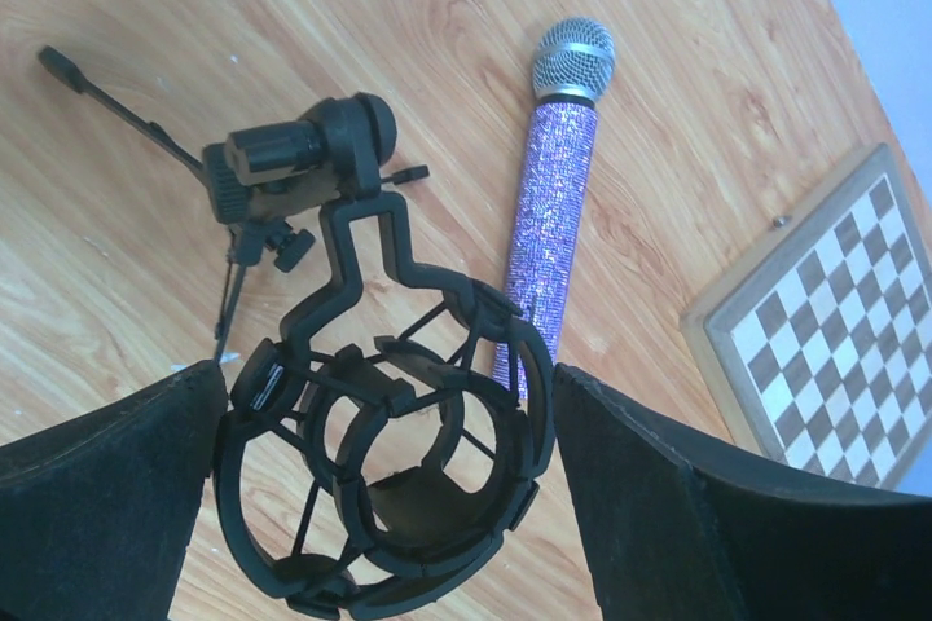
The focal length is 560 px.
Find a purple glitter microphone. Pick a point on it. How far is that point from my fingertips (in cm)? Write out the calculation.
Where the fingertips would meet: pixel (386, 374), depth ≈ 14.9 cm
Purple glitter microphone: pixel (576, 57), depth ≈ 33.3 cm
Ahead = object depth − fingertip depth = 33.3 − 14.9 = 18.4 cm
Right of the fingertips ≈ 10.7 cm
Down from the fingertips ≈ -16.8 cm
Distance = √(ahead² + right² + down²) = √(18.4² + 10.7² + (-16.8)²) = 27.1 cm
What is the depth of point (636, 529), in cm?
9.4
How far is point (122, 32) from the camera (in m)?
0.27
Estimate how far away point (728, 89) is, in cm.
45.0
